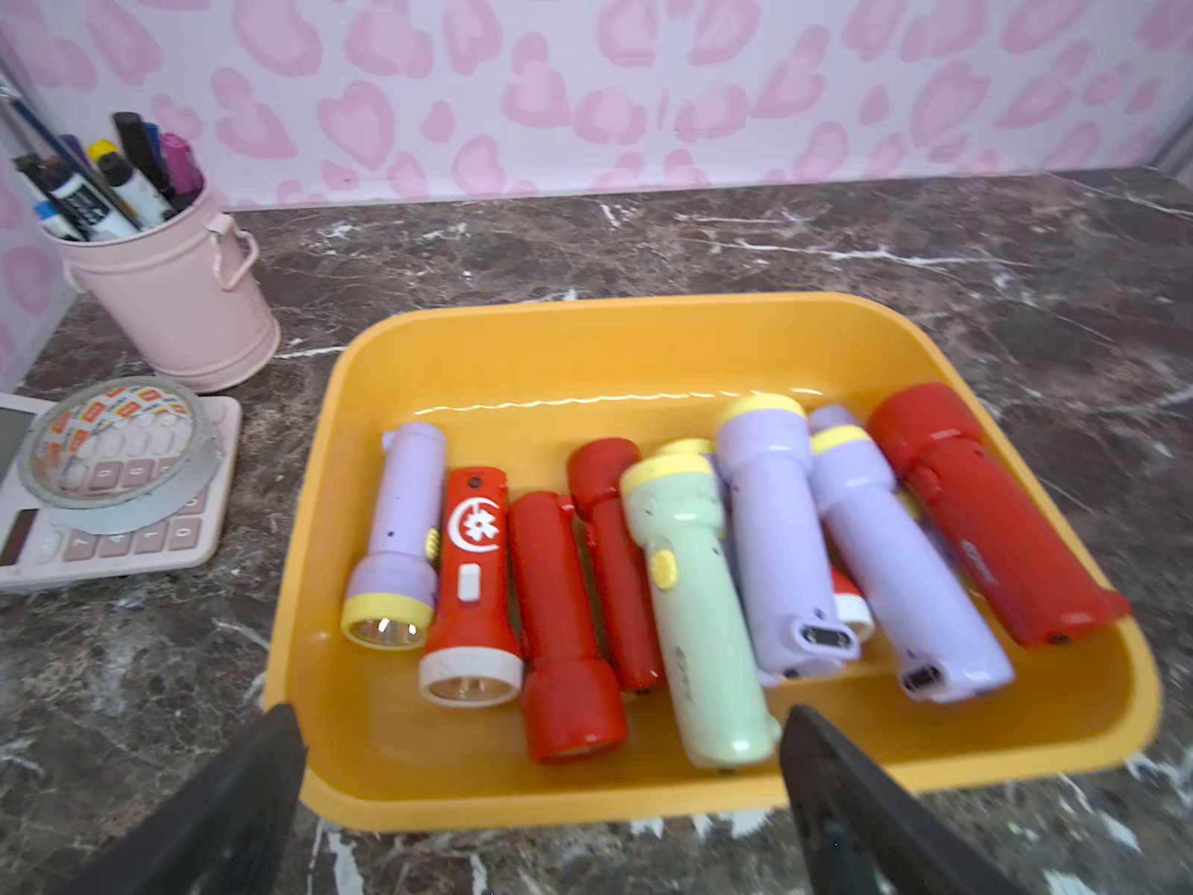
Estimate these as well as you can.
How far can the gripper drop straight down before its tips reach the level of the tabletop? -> The tips are 0.168 m up.
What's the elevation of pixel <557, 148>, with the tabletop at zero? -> Its height is 0.028 m.
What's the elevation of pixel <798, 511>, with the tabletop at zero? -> Its height is 0.077 m.
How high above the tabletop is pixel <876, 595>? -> Its height is 0.049 m.
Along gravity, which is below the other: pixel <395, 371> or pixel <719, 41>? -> It's pixel <395, 371>.
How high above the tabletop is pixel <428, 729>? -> Its height is 0.000 m.
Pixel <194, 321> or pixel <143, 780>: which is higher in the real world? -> It's pixel <194, 321>.
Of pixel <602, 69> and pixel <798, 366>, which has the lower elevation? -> It's pixel <798, 366>.
